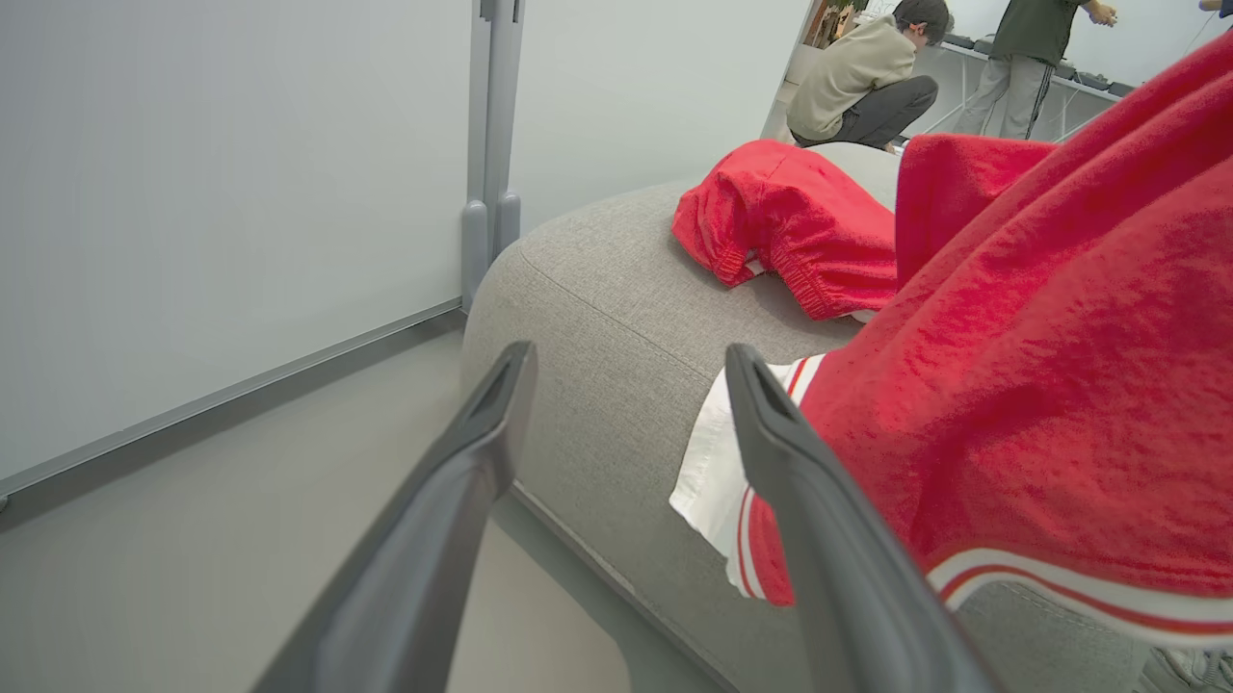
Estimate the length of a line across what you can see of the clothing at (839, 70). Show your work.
Real size ≈ 25.1 cm
Endpoints: (823, 50), (861, 98)
Apparent size = √((861 - 823)² + (98 - 50)²) = 61 px
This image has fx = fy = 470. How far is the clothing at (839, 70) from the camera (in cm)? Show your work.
Depth = focal length · real size / apparent size = 470 · 25.1 / 61 = 193.4 cm
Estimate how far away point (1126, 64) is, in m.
2.208
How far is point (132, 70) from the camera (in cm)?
32.7
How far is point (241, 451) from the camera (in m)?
0.533
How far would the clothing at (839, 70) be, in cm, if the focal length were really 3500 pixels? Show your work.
Depth = focal length · real size / apparent size = 3500 · 25.1 / 61 = 1440.2 cm
